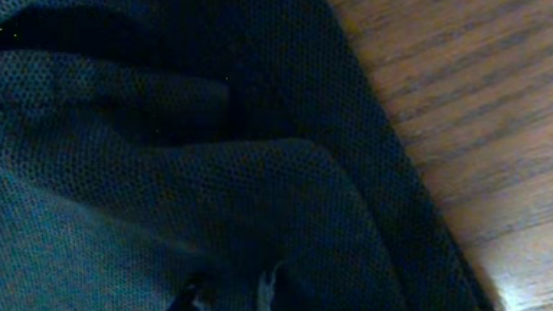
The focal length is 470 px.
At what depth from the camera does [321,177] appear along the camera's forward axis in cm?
8.7

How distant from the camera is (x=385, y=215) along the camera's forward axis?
9.0 cm

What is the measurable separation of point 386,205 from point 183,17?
5.1 cm

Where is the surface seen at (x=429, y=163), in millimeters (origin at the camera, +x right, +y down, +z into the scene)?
(28, 1, 87)

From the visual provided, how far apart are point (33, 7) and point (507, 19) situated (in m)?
0.085

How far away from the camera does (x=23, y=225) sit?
9.8cm

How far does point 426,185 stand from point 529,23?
0.104 feet

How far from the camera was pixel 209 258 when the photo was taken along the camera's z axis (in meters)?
0.093

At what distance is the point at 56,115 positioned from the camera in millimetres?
86

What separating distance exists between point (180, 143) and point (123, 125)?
0.038ft

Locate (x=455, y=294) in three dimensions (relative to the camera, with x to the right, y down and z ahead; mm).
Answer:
(34, 26, 92)

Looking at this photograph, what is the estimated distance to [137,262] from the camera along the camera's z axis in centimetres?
9.7

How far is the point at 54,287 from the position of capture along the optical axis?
0.339 feet

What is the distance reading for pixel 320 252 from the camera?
0.091 metres

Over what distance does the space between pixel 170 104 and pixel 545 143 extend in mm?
66

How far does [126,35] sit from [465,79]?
0.062m

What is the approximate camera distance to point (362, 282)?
3.61 inches

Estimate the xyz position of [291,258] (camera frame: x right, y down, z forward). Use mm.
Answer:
(3, 20, 92)
